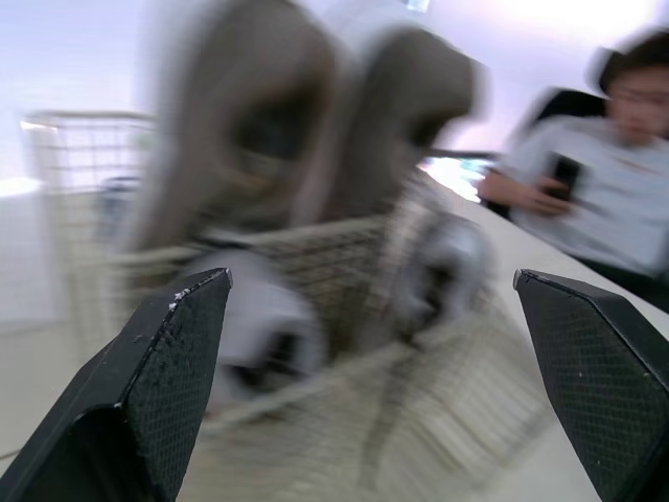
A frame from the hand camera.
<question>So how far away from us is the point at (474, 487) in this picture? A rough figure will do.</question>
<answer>30 cm.</answer>
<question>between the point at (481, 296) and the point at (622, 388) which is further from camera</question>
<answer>The point at (481, 296).</answer>
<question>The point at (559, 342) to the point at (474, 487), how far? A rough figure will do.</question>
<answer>27 cm.</answer>
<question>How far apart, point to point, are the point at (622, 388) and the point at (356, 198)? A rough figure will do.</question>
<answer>21 cm.</answer>
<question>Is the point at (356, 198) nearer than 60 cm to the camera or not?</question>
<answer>Yes.</answer>
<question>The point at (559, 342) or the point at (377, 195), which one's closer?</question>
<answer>The point at (559, 342).</answer>
